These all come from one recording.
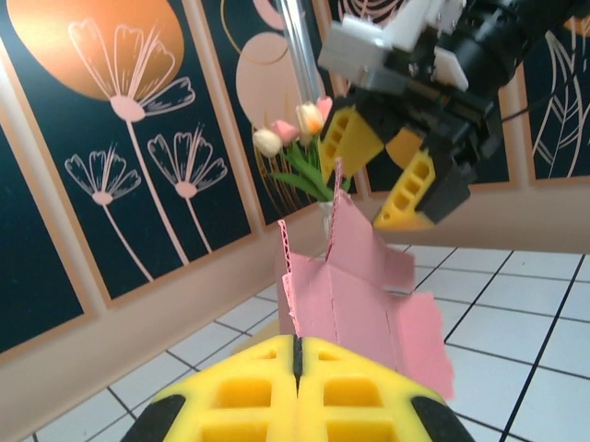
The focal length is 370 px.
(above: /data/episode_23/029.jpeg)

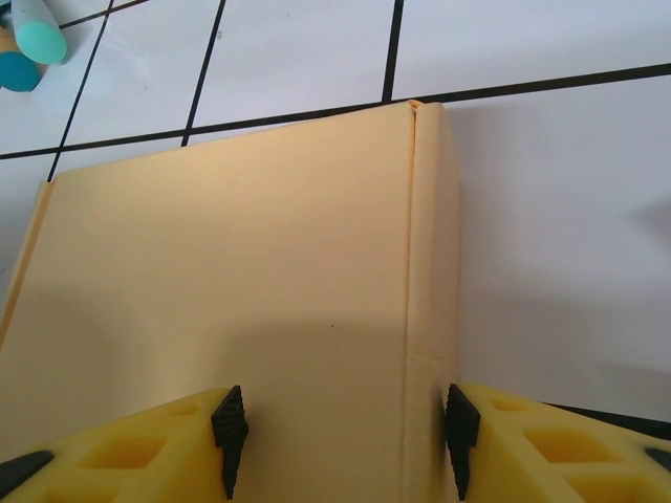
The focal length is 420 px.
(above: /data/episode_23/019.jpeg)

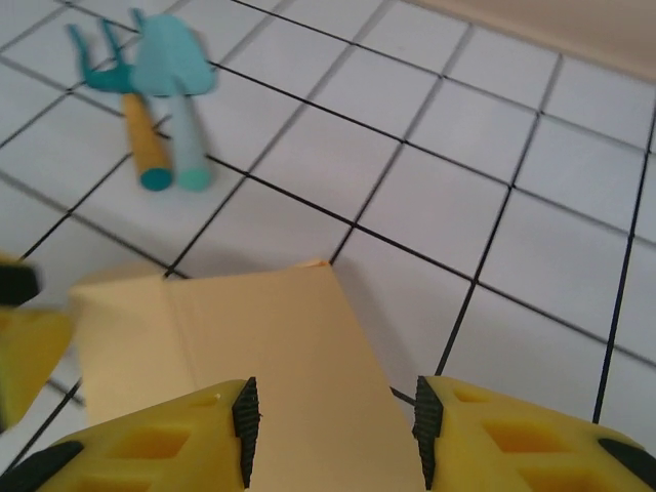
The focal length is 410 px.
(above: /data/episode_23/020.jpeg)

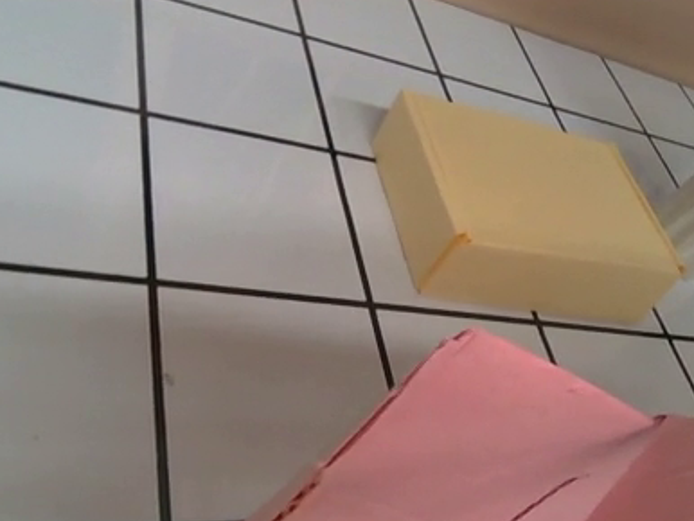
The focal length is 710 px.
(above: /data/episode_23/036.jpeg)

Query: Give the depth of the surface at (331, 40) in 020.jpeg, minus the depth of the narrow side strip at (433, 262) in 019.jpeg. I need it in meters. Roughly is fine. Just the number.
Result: 0.33
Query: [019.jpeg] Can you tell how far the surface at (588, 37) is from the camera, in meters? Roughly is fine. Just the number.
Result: 0.13
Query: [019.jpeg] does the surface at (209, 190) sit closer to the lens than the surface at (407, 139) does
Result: no
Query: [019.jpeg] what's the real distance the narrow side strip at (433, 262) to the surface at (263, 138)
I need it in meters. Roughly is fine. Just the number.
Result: 0.06
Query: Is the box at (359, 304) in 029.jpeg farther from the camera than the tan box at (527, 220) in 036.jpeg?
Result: no
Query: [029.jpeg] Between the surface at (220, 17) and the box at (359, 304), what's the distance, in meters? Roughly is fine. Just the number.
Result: 0.75
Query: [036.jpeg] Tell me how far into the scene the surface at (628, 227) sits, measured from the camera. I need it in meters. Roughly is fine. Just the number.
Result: 0.39
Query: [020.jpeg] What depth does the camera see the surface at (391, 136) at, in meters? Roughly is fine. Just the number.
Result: 0.36
